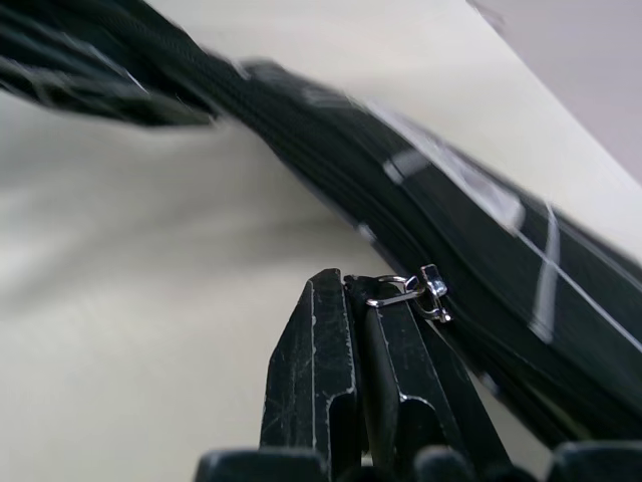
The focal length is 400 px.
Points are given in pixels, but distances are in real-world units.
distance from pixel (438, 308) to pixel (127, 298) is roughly 11.5 centimetres
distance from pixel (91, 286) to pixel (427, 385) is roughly 13.2 centimetres
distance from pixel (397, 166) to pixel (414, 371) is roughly 6.1 centimetres
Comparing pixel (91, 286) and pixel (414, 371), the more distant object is pixel (91, 286).
